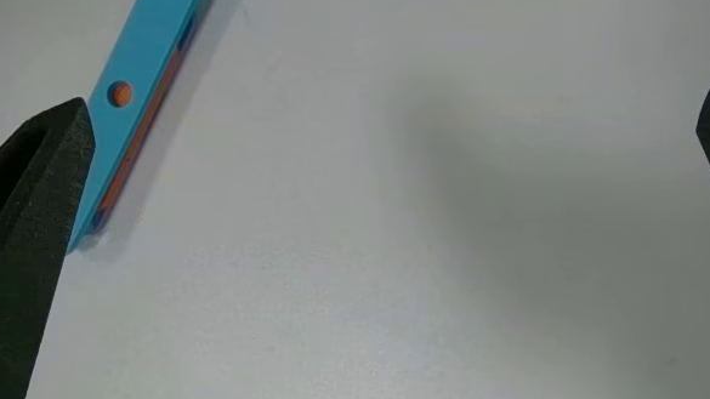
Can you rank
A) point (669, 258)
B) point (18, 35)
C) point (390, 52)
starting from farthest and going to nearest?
point (18, 35), point (390, 52), point (669, 258)

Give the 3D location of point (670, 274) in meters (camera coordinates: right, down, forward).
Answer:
(0.090, 0.021, 0.230)

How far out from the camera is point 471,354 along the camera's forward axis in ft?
0.787

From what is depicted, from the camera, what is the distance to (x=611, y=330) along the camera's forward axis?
0.232 metres

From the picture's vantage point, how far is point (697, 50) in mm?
234

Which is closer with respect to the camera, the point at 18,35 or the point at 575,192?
the point at 575,192

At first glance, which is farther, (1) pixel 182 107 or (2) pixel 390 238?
(1) pixel 182 107

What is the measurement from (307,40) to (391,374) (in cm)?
11.1

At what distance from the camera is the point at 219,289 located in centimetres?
26.0

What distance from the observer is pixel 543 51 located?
24.4cm

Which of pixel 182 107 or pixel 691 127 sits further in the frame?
pixel 182 107

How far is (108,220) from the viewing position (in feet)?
0.892

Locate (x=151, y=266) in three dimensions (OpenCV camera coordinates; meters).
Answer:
(-0.069, 0.022, 0.266)

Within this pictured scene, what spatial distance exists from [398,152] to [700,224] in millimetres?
91

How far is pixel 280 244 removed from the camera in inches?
10.11

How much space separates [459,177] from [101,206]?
0.120m

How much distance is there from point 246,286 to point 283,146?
47 millimetres

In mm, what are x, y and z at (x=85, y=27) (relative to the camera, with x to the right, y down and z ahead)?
(-98, -63, 281)

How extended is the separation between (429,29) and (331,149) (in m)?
0.050

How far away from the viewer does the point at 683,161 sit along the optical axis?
0.760ft

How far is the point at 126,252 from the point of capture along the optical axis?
269 mm

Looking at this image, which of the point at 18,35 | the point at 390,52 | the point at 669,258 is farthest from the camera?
the point at 18,35
